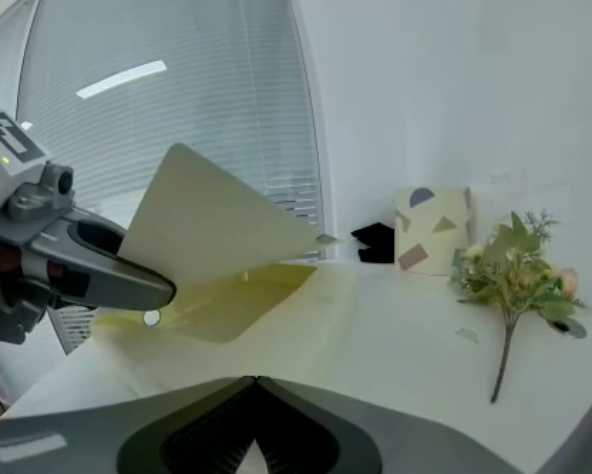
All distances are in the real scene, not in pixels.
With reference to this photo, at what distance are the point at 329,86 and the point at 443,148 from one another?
1.323ft

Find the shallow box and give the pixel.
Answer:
(231,299)

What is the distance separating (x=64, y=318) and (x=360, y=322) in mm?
967

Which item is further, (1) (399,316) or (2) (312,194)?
(2) (312,194)

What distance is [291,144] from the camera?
612 mm

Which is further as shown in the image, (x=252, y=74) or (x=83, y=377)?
(x=252, y=74)

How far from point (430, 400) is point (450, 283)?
0.297 meters

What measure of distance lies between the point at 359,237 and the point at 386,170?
0.217 meters

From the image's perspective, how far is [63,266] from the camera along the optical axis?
0.242ft

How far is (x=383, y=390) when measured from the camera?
15.8cm

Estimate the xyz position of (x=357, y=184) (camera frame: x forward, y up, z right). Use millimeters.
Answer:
(617, 151, 176)

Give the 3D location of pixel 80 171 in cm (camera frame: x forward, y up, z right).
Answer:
(48.8, 24.8, -67.5)

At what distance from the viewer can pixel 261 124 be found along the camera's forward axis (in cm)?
59.2

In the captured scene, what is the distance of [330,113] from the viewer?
1.929 ft

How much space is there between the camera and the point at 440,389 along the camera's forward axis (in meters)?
0.148

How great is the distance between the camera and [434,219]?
0.415m

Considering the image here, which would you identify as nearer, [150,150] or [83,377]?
[83,377]

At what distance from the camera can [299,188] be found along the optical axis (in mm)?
628
